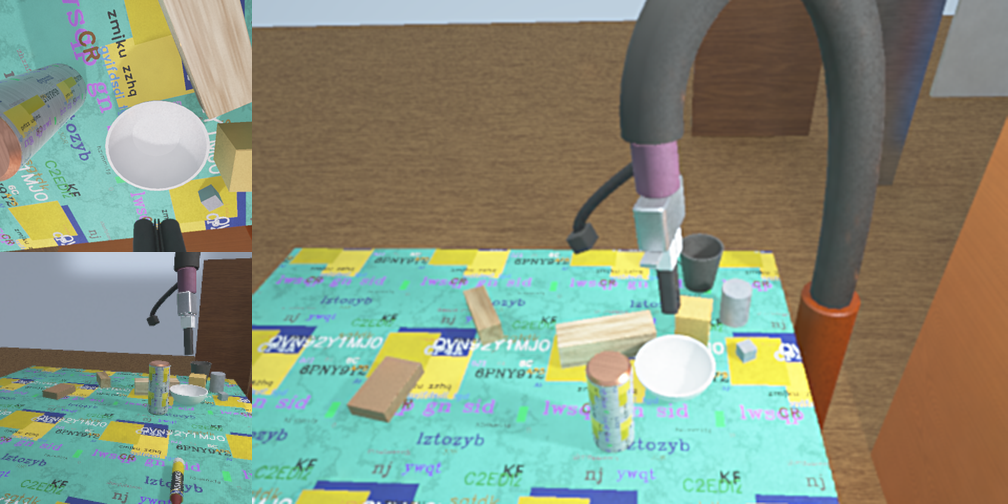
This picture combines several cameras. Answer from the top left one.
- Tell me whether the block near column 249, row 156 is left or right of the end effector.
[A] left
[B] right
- [B]
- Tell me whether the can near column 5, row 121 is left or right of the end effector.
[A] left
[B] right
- [A]
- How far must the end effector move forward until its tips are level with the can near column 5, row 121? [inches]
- 0.4 inches
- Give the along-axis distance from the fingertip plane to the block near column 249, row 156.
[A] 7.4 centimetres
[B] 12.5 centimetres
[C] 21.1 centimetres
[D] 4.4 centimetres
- [A]
